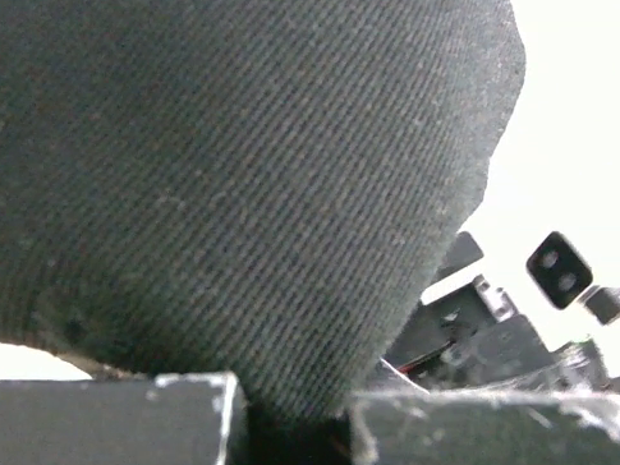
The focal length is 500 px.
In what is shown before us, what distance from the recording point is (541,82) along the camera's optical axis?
1.892 feet

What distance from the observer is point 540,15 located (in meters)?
0.552

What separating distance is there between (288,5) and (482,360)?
287 mm

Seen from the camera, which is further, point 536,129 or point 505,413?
point 536,129

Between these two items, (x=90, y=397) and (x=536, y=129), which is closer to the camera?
(x=90, y=397)

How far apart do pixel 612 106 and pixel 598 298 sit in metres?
0.388

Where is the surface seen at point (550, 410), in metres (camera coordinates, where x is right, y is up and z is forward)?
(0.016, -0.012, 0.033)

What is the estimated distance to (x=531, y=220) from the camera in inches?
25.12

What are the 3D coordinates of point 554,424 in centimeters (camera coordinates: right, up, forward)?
(1.6, -1.2, 3.3)

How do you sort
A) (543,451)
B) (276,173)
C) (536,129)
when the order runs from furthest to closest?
(536,129), (276,173), (543,451)

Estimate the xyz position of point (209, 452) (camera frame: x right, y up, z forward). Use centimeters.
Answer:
(-0.7, -1.4, 3.2)

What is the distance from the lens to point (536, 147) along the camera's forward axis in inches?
23.80

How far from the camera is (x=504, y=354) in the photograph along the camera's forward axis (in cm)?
30.7

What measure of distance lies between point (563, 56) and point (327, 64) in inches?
23.50

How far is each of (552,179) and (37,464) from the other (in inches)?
26.46

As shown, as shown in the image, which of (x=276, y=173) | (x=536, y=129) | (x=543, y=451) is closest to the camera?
(x=543, y=451)

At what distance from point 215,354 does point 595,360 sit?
33.8cm

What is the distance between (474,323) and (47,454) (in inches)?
12.70

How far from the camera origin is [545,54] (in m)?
0.566

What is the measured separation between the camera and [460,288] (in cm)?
33.3

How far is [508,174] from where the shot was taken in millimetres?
618

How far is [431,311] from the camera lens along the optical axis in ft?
1.096

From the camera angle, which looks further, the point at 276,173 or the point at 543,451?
the point at 276,173
